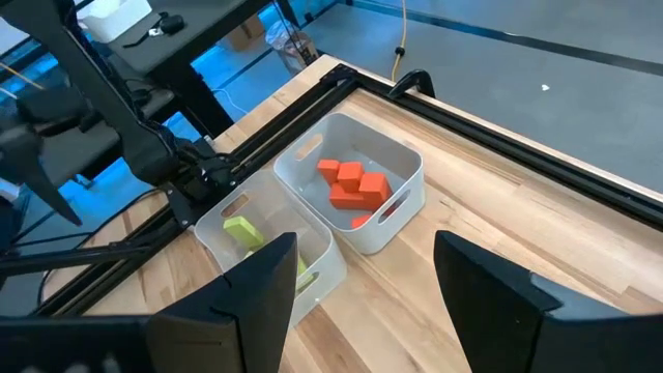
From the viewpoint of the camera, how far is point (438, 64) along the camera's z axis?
2.073m

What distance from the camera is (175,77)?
0.854m

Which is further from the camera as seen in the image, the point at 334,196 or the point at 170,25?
the point at 170,25

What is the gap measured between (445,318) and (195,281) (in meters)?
0.384

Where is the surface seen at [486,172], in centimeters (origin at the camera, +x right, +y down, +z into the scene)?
(20.4, -2.1, 46.5)

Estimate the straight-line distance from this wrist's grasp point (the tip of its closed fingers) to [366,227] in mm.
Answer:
285

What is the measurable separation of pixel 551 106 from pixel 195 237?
1.676m

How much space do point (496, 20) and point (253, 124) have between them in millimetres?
2073

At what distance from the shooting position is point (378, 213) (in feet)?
1.292

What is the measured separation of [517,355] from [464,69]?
214.5cm

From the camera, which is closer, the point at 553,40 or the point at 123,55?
the point at 123,55

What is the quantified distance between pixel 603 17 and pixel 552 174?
6.727 ft

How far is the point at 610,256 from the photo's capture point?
350mm

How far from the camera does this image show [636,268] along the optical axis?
33.6 cm

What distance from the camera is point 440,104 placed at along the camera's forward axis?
0.574 meters

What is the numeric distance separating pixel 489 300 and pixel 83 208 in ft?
10.184

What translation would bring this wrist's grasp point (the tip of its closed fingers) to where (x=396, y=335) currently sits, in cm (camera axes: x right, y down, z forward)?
(5.5, 14.9, 27.1)

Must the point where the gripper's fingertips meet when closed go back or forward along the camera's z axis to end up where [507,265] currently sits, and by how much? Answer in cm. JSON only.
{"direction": "back", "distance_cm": 3.0}

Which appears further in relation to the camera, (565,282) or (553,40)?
(553,40)

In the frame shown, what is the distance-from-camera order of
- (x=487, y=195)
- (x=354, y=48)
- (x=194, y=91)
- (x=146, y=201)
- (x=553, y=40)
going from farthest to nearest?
(x=354, y=48) → (x=553, y=40) → (x=194, y=91) → (x=146, y=201) → (x=487, y=195)

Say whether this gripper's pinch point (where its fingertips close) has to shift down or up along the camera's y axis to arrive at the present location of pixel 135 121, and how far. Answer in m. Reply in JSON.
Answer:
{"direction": "up", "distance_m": 0.111}

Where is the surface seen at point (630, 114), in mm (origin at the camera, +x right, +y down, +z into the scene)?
(1244, -312, 1422)

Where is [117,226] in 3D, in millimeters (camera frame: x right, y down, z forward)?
(-461, 81, 695)

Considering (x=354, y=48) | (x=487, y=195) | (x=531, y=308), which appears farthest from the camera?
(x=354, y=48)

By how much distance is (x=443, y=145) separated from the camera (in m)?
0.521

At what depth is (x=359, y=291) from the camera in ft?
1.400

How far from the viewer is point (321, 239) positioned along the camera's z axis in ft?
1.630
